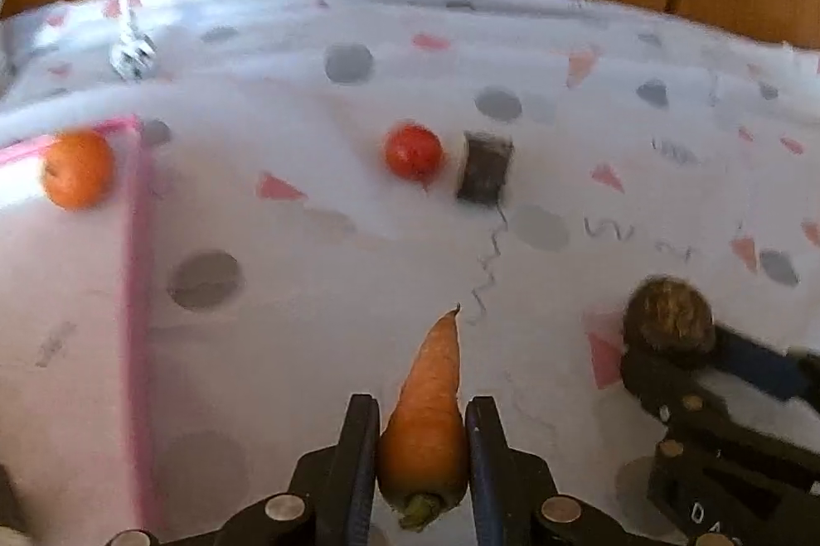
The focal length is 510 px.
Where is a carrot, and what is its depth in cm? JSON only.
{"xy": [428, 418], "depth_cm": 11.4}
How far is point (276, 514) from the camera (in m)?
0.08
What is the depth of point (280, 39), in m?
0.35
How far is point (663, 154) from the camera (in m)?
0.31
